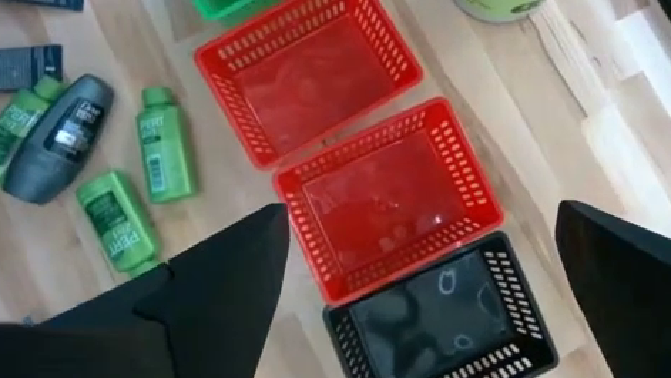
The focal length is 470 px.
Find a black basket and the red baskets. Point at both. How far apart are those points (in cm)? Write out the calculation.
Black basket: at (443, 321), depth ≈ 40.1 cm
Red baskets: at (392, 203), depth ≈ 41.4 cm
Offset in the image plane ≈ 11.0 cm
Depth offset = 41.4 − 40.1 = 1.3 cm
Straight-line distance = √(offset in the image plane² + depth offset²) = √(11.0² + 1.3²) = 11.1 cm
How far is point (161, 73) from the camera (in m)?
0.418
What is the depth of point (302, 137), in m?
0.417
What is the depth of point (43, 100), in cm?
38.7
